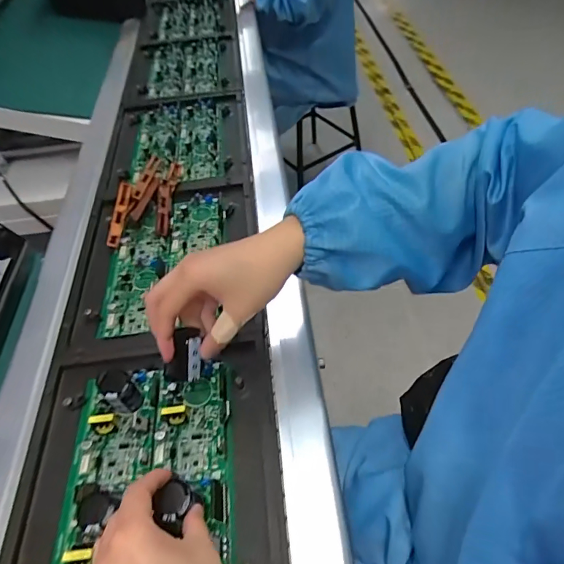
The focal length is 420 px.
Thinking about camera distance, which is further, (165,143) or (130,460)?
(165,143)

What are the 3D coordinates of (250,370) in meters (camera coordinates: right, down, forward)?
(-0.033, 0.093, 0.447)

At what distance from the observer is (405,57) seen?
8.168ft

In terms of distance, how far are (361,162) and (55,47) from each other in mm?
870

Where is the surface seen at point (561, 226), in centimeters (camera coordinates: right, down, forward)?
(18.1, -3.6, 27.5)

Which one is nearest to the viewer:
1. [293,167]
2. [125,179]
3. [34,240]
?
[125,179]

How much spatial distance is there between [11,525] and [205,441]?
18.3 cm

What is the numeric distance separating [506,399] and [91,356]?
0.399 m

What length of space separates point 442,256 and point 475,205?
0.055 metres

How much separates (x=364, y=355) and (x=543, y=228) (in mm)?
996

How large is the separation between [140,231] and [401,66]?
2327mm

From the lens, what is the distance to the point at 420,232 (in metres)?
0.388

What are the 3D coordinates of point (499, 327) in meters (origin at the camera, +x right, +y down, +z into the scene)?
(0.156, 0.033, 0.305)

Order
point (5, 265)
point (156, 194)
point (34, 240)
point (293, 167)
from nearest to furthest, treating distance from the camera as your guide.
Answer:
point (5, 265)
point (156, 194)
point (34, 240)
point (293, 167)

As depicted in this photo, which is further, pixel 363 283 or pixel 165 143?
pixel 165 143

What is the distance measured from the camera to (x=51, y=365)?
1.495 ft

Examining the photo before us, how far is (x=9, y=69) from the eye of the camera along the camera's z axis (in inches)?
34.20

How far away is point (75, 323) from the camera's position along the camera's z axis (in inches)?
19.62

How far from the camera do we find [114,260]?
0.557 meters

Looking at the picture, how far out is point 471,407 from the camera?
0.329 metres

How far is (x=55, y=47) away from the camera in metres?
0.922

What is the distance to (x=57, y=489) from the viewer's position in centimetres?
41.0

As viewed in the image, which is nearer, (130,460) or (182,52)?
(130,460)
